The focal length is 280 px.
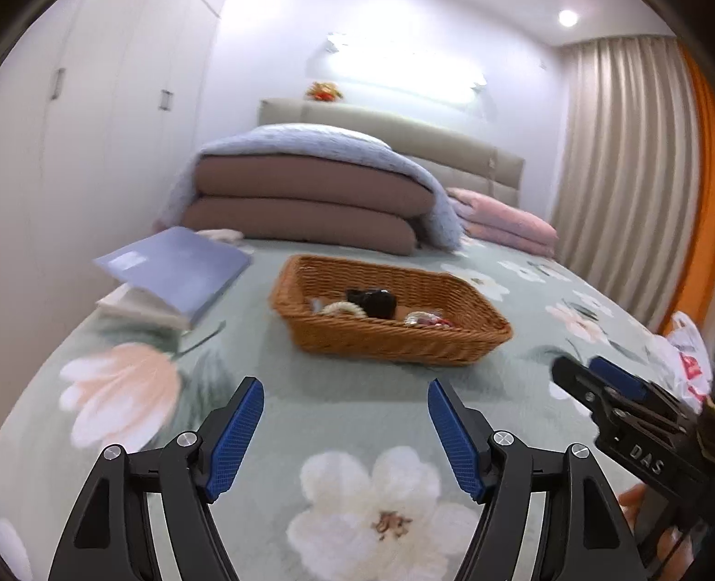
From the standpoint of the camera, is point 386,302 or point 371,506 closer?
point 371,506

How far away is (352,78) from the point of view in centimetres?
154.1

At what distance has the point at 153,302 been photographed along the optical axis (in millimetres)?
315

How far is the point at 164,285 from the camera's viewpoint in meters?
0.312

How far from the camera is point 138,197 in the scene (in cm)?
110.0

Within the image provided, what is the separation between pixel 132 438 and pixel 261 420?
0.121 meters

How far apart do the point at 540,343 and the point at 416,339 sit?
29.9 cm

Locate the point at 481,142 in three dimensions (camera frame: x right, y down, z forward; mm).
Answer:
(874, -1052, 1661)

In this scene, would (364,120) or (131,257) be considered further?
(364,120)

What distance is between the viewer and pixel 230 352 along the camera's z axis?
0.286 m

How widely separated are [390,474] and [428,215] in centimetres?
71.5

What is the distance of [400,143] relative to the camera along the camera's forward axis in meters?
1.607

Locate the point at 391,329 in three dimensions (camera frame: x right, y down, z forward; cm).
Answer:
(3.3, 3.8, 27.2)

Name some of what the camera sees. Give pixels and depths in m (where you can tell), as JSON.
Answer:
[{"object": "cream beaded bracelet", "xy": [340, 308]}, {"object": "floral bedspread", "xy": [386, 511], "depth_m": 0.158}]

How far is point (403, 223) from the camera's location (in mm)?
744

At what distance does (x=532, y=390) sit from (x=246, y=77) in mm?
2204

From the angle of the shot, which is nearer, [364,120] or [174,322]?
[174,322]

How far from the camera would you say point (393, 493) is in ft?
0.566
